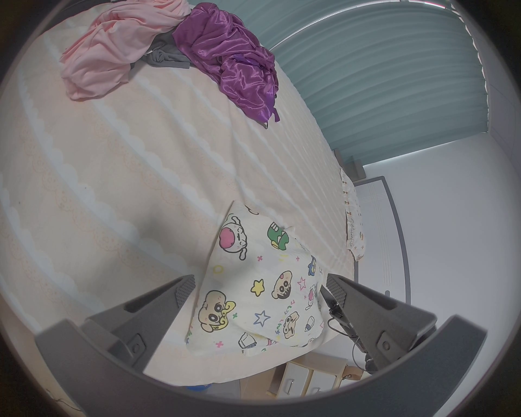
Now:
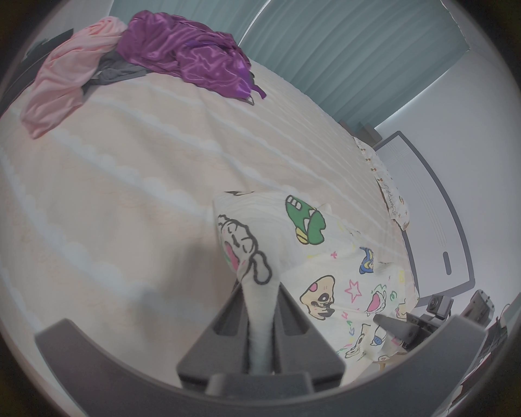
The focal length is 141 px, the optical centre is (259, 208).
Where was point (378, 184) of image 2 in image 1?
[346, 216]
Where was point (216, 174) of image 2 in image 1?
[228, 191]
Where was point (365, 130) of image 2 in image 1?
[353, 164]
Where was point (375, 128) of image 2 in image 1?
[364, 166]
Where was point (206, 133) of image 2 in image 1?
[227, 155]
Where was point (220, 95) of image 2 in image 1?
[244, 114]
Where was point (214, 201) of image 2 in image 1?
[224, 212]
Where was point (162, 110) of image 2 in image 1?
[199, 121]
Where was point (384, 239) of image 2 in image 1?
[332, 263]
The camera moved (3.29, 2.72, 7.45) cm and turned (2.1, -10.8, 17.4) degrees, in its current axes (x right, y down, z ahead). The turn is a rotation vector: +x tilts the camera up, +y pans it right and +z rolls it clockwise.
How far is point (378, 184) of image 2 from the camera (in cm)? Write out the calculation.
In image 1: (346, 216)
Lens distortion: too large to triangulate
Depth ≈ 71.6 cm
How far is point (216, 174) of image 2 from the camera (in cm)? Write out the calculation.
In image 1: (228, 191)
Lens distortion: small
Corrected for the turn = (228, 191) rotated by (-2.1, 10.8, -17.4) degrees = (252, 202)
Disparity in x = 252 - 216 = 36 px
Pixels from centre = 252 - 259 = -7 px
Depth = (focal length × move right - pixels from centre × move ahead) / disparity = (141 × 3.29 - (-7) × 7.45) / 36 = (463.89 - (-52.15)) / 36 = 516.04 / 36 = 14.3 cm
